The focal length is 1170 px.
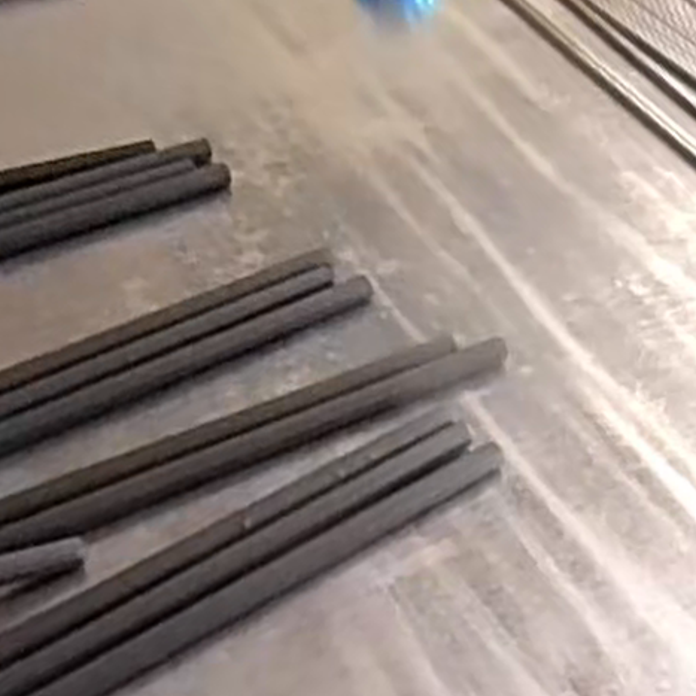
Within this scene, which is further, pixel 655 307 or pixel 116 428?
pixel 655 307

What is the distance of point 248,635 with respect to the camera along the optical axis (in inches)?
25.23

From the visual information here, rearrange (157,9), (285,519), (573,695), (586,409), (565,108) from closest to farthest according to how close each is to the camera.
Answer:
(573,695) < (285,519) < (586,409) < (565,108) < (157,9)

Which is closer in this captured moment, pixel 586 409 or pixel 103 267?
pixel 586 409

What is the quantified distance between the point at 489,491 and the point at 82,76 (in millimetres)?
545

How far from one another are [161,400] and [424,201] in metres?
0.27

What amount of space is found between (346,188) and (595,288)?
212mm

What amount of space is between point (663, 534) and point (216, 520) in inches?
10.41

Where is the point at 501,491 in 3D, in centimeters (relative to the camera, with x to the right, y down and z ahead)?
(9.4, 8.7, 70.7)

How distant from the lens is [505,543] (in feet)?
2.23

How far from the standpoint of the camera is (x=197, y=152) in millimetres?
927

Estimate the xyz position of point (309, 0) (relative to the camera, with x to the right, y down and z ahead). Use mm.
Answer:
(-34, -320, 1117)

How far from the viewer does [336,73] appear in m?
1.03

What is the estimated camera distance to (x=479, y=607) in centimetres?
65.1

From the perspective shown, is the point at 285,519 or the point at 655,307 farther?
the point at 655,307

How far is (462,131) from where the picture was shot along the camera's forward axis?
0.97 metres

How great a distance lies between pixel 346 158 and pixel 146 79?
0.659ft

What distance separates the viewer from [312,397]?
765 millimetres

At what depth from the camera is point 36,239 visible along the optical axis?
2.869 ft

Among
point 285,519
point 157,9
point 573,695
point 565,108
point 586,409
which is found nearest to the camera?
point 573,695

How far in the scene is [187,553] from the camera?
0.67m

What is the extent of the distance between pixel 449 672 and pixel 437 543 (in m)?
0.09

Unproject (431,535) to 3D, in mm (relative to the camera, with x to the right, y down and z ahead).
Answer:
(49, 111, 687)
